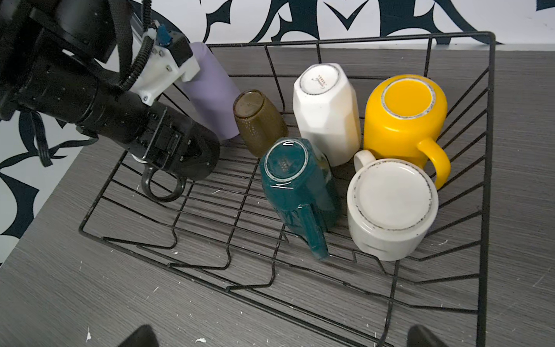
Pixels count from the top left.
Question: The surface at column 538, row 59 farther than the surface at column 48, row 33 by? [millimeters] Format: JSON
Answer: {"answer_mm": 150}

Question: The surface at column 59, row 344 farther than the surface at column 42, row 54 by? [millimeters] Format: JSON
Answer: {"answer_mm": 181}

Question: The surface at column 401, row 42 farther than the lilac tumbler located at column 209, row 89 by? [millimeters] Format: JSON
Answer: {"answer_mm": 115}

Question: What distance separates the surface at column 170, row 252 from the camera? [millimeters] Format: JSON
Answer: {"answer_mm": 429}

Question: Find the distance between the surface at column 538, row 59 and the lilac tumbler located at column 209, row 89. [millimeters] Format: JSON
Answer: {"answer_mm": 484}

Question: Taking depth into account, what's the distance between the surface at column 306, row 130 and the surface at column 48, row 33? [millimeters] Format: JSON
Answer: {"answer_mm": 258}

